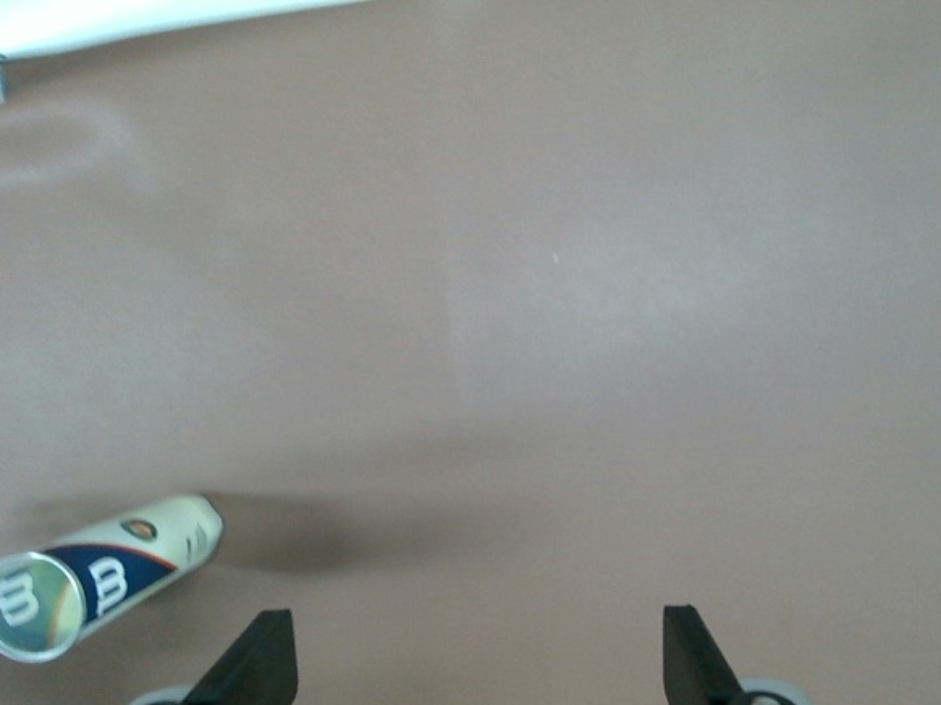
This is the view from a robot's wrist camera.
Prompt: What is the distance that the fingertips are from the can? (Unit: metres) No need to be exact.
Response: Approx. 0.43 m

